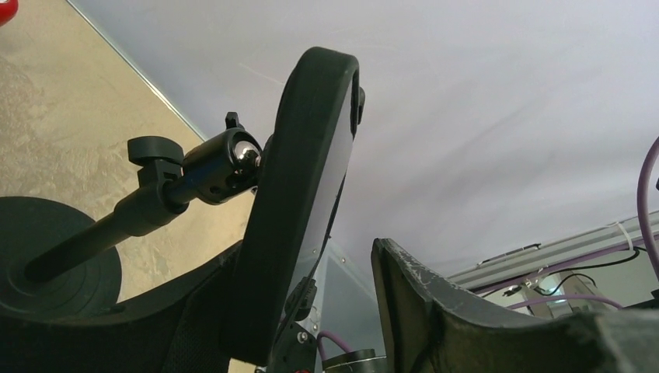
| more distant: pixel (258, 78) or pixel (297, 266) | pixel (258, 78) |
| pixel (256, 80) depth | 42.9 cm |
| which nearer pixel (420, 76) vs pixel (362, 208) | pixel (420, 76) |
| pixel (487, 64) z distance from camera | 39.4 cm |
| range to pixel (536, 128) | 43.5 cm |
